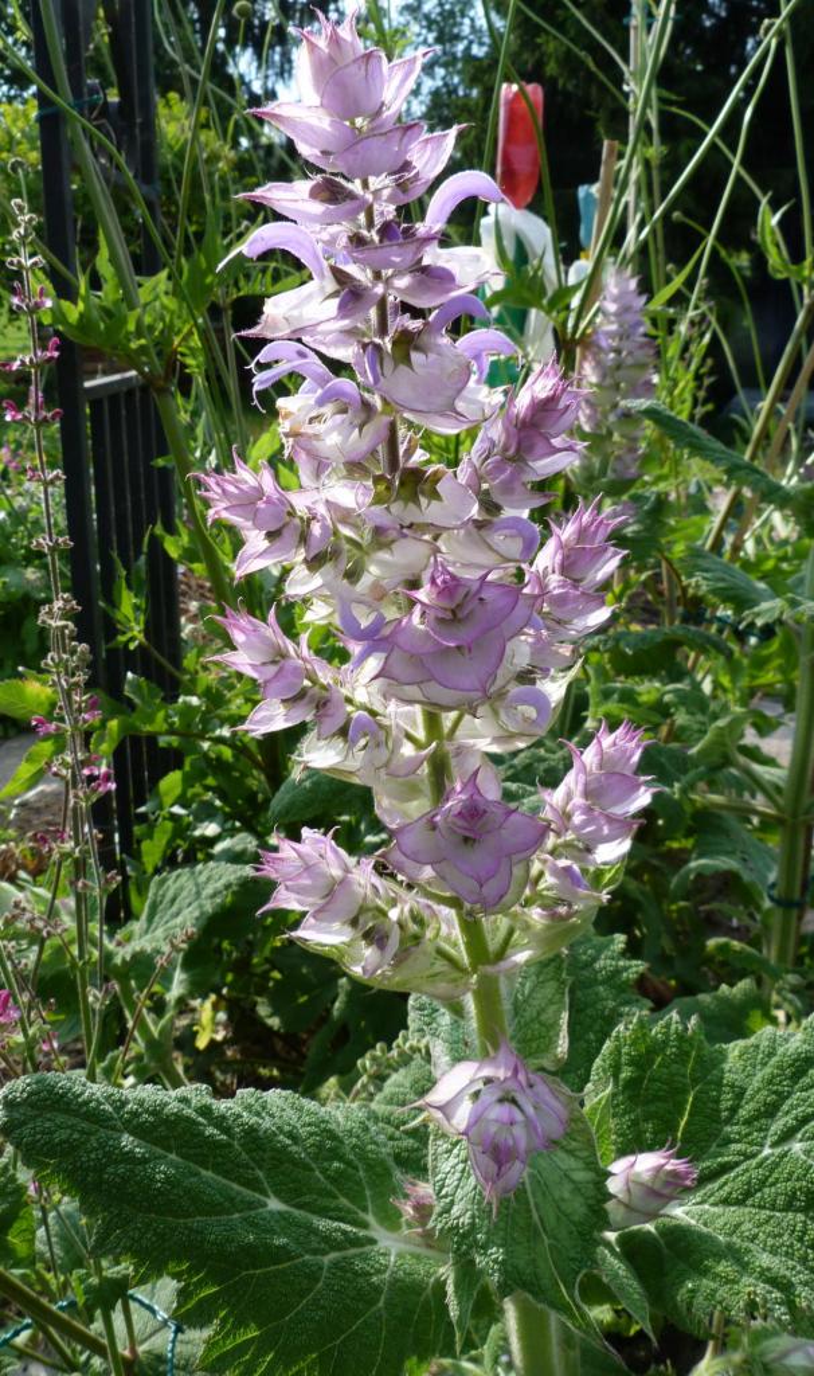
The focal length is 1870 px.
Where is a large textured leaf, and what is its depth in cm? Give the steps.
Location: (550, 1180)
Edge pixels: (520, 981), (570, 1322)
Size in the image = sqrt((570 - 520)^2 + (1322 - 981)^2) = 345 px
Real size: about 14.1 cm
Depth = focal length * real size / size in the image = 1870 * 14.1 / 345 = 76.4 cm
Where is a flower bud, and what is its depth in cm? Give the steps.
Location: (499, 1115)
Edge pixels: (470, 1062), (524, 1173)
Size in the image = sqrt((524 - 470)^2 + (1173 - 1062)^2) = 123 px
Real size: about 4.9 cm
Depth = focal length * real size / size in the image = 1870 * 4.9 / 123 = 74.5 cm
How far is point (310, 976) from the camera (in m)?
1.200
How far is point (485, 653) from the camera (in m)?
0.707
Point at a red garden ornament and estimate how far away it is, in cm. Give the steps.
Location: (519, 141)
Edge pixels: (517, 208), (520, 88)
Size in the image = sqrt((520 - 517)^2 + (208 - 88)^2) = 120 px
Real size: about 10.3 cm
Depth = focal length * real size / size in the image = 1870 * 10.3 / 120 = 160.5 cm
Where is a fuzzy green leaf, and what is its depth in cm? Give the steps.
Location: (195, 913)
Edge pixels: (130, 973), (250, 871)
Size in the image = sqrt((250 - 130)^2 + (973 - 871)^2) = 157 px
Real size: about 9.0 cm
Depth = focal length * real size / size in the image = 1870 * 9.0 / 157 = 107.2 cm
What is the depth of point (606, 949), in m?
0.942
